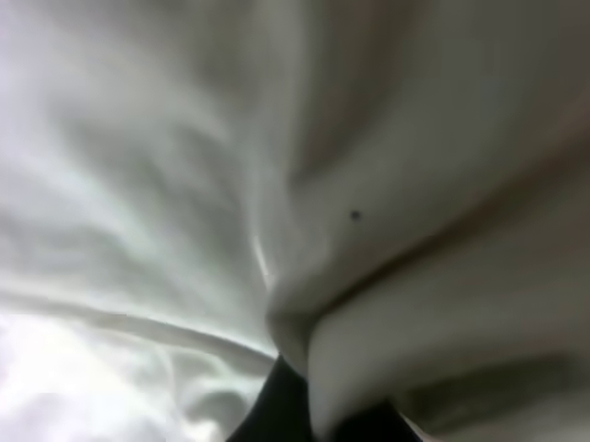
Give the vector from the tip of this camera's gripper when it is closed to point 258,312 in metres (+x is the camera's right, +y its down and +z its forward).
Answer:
(-0.015, -0.011, 0.009)

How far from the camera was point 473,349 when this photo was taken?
96mm

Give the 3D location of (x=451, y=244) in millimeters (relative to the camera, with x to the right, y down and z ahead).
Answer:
(36, 5, 89)

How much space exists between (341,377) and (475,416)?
5.4 cm

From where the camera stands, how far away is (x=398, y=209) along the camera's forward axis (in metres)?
0.084

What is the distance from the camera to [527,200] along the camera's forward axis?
84mm

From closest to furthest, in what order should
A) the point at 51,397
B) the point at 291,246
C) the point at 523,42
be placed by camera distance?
the point at 523,42 < the point at 291,246 < the point at 51,397

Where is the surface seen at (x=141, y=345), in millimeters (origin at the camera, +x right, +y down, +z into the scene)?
(-46, 37, 123)

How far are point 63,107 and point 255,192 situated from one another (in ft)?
0.155

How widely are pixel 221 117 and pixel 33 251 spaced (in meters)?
0.072

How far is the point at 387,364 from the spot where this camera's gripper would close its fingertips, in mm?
16

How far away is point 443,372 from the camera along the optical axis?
0.316 ft

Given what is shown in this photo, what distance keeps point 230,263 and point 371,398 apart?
0.167 ft

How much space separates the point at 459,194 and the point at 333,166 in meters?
0.027

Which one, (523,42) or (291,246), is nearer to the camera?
(523,42)

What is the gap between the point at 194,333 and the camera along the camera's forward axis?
11.5 cm

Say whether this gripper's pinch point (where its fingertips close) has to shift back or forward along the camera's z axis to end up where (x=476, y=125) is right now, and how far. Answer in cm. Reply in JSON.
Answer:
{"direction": "back", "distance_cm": 1.8}

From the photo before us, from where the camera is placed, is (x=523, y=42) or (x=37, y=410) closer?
(x=523, y=42)

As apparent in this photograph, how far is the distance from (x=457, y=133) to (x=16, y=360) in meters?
0.154

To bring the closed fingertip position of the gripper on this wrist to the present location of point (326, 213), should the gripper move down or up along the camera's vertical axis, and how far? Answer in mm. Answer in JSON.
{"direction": "up", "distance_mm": 36}

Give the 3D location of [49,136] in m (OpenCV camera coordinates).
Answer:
(-0.058, -0.020, 0.098)

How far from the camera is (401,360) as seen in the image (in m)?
0.092

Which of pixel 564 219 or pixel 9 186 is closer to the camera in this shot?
pixel 564 219

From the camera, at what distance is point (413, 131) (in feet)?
0.261

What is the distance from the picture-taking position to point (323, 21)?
7.2cm

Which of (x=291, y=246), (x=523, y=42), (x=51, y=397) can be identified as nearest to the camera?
(x=523, y=42)

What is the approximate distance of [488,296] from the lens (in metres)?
0.093
